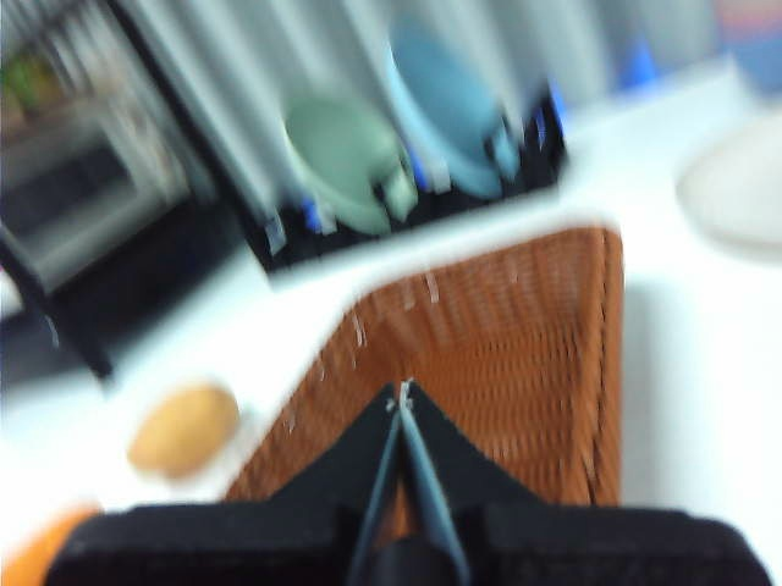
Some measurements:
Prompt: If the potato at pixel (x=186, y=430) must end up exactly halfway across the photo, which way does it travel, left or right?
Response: right

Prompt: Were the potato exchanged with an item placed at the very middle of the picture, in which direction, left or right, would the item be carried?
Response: left

